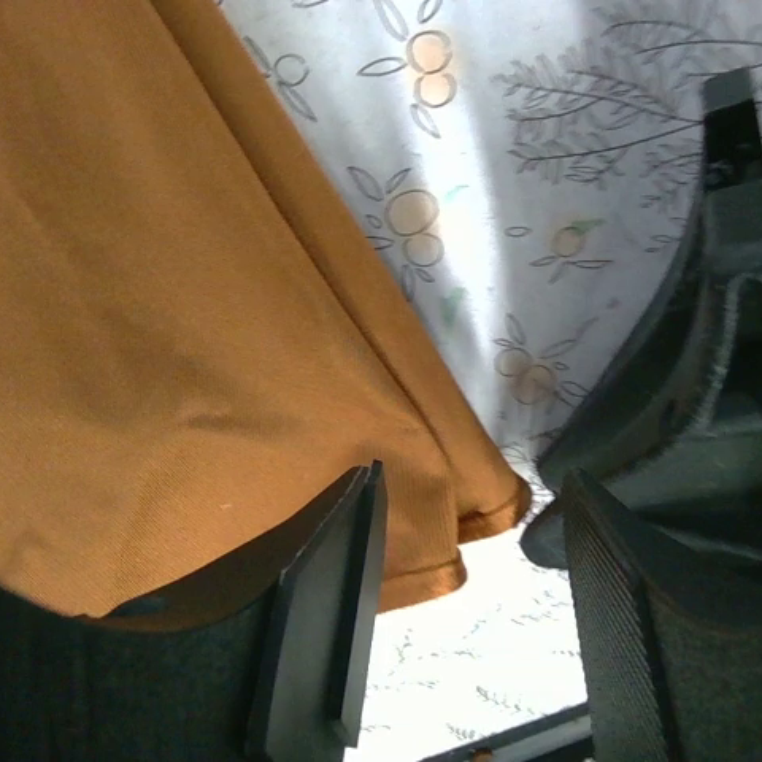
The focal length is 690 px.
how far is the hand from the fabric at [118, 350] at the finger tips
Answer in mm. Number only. 94
